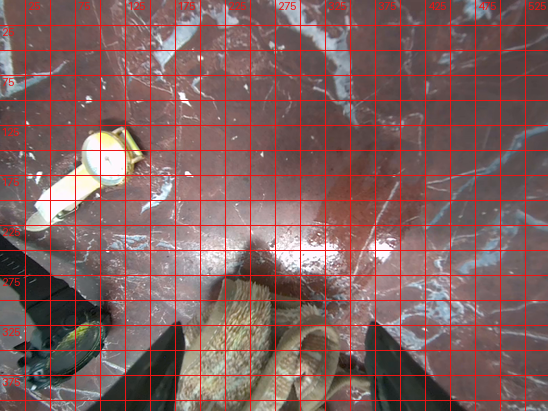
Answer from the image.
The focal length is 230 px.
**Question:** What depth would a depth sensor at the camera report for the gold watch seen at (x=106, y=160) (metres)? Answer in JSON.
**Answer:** {"answer_m": 0.139}

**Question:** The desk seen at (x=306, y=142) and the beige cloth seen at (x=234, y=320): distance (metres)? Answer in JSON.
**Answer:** {"answer_m": 0.097}

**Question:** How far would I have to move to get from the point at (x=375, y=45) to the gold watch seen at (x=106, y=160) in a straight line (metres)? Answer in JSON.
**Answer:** {"answer_m": 0.156}

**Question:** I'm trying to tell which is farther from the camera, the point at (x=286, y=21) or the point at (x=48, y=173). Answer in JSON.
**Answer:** {"answer": "point at (x=48, y=173)"}

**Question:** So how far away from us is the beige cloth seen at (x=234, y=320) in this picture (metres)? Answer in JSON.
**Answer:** {"answer_m": 0.125}

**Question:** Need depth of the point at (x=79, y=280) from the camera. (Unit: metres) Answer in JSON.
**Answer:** {"answer_m": 0.197}

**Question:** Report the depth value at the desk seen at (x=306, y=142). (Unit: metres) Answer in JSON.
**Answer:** {"answer_m": 0.123}

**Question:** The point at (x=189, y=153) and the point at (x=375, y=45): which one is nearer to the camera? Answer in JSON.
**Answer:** {"answer": "point at (x=375, y=45)"}

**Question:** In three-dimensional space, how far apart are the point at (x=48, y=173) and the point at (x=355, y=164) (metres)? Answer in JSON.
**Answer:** {"answer_m": 0.213}

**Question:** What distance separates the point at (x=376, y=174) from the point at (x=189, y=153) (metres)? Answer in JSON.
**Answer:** {"answer_m": 0.106}

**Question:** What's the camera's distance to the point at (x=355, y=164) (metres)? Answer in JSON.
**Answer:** {"answer_m": 0.121}

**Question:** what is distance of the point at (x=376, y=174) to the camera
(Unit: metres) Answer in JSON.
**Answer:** {"answer_m": 0.120}

